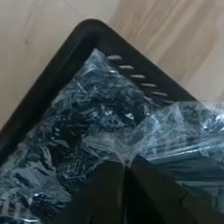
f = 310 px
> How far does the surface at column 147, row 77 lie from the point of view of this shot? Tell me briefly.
The depth is 128 mm.
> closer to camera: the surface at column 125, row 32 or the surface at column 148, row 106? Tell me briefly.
The surface at column 148, row 106 sits closer.
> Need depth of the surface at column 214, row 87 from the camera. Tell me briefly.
Somewhere near 196 mm.
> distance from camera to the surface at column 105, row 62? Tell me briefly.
Roughly 124 mm from the viewpoint.
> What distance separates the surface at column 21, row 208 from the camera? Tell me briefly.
Depth: 136 mm.
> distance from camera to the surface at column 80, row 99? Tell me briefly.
Looks like 130 mm.
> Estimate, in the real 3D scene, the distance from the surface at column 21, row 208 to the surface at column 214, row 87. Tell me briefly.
It comes to 133 mm.
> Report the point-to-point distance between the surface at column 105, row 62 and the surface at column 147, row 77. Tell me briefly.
I'd say 18 mm.
